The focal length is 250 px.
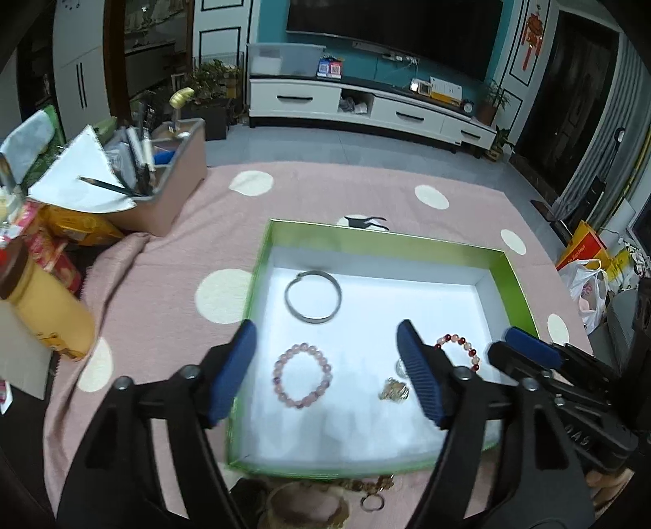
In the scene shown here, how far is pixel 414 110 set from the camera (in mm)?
1517

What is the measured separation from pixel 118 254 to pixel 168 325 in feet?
0.396

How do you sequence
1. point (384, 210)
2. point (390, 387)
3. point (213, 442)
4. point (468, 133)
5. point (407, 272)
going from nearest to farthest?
point (213, 442) < point (390, 387) < point (407, 272) < point (384, 210) < point (468, 133)

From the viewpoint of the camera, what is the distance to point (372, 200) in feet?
1.291

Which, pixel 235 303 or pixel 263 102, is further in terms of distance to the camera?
pixel 263 102

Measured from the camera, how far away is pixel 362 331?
0.244 meters

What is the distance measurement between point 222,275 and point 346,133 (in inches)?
66.15

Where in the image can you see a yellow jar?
(45, 309)

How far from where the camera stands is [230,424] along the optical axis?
11.5 centimetres

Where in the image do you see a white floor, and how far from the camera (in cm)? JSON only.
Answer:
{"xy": [380, 312], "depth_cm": 26.1}

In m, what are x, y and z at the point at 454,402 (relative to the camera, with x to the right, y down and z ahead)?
(0.041, 0.046, 0.062)

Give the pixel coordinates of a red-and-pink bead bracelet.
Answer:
[460, 346]

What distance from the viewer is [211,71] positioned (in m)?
1.210

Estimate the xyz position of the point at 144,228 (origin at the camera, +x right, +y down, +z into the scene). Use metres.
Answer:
(-0.242, -0.039, 0.269)

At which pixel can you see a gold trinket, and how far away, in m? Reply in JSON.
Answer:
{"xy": [394, 391], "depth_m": 0.197}

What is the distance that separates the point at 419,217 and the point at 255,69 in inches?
60.31

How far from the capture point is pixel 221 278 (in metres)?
0.263

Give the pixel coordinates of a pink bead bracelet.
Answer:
(302, 381)

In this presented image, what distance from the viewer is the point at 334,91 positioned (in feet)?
4.570

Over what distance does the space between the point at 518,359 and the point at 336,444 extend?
157 mm

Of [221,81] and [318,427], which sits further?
[221,81]

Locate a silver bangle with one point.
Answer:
(313, 296)

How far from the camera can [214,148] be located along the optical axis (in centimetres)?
132.0
